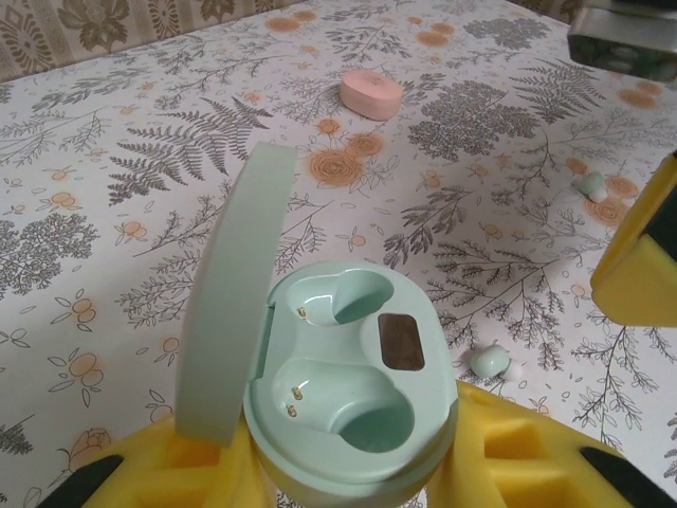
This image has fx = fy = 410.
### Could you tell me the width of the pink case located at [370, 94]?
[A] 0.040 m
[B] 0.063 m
A

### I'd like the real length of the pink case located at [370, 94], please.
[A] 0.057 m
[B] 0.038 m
A

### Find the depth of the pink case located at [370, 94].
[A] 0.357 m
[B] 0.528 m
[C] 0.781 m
A

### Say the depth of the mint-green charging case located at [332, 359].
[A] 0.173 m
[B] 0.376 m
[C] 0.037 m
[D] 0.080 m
D

